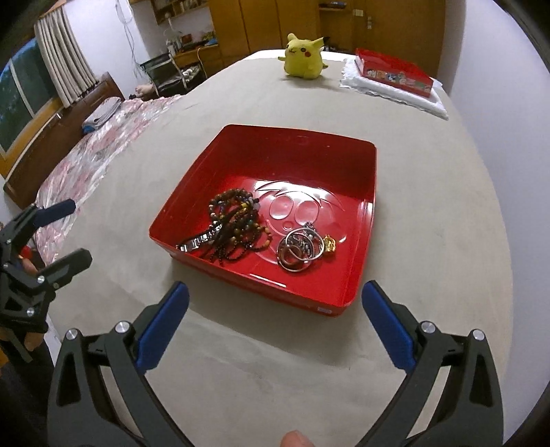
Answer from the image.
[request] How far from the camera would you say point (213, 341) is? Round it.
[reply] ~22 cm
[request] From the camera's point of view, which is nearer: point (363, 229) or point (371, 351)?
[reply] point (371, 351)
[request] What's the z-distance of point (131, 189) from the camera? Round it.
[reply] ~38 cm
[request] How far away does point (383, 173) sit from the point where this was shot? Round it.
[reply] ~32 cm
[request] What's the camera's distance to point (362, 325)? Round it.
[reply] ~21 cm
